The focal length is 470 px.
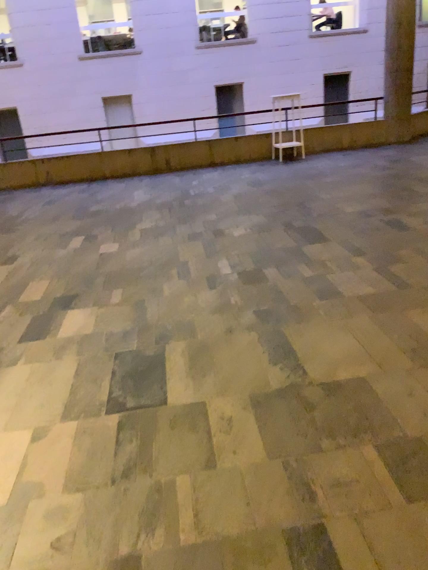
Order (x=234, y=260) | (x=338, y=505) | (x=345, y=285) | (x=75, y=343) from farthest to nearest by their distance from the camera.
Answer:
(x=234, y=260) > (x=345, y=285) > (x=75, y=343) > (x=338, y=505)

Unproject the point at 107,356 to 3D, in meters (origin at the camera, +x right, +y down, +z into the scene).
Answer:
(-0.62, 0.45, 2.78)

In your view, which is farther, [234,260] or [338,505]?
[234,260]

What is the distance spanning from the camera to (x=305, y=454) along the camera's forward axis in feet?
6.14

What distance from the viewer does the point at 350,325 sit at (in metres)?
2.81

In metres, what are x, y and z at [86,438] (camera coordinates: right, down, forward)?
(-0.55, 0.70, 2.08)

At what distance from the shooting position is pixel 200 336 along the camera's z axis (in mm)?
2875

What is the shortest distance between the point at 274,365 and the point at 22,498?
4.32ft

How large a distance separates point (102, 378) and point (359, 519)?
1467 mm

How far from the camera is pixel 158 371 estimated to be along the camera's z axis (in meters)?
2.55

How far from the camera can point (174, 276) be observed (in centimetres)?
394

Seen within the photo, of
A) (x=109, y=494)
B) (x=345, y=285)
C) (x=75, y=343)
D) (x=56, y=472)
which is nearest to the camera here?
(x=109, y=494)

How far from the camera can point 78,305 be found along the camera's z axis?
3578 millimetres

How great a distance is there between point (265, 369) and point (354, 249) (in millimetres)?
1976

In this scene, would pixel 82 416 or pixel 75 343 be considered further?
pixel 75 343

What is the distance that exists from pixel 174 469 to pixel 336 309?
159 cm

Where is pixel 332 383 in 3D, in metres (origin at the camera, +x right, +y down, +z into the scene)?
(0.58, 0.51, 2.30)

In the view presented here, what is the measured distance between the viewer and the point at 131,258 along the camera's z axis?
4.51 meters

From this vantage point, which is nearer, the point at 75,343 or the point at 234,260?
the point at 75,343

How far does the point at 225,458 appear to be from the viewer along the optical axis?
189 centimetres

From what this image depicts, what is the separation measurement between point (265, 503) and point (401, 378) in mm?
977

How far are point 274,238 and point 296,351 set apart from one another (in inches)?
86.4

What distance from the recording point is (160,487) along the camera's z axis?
5.83ft
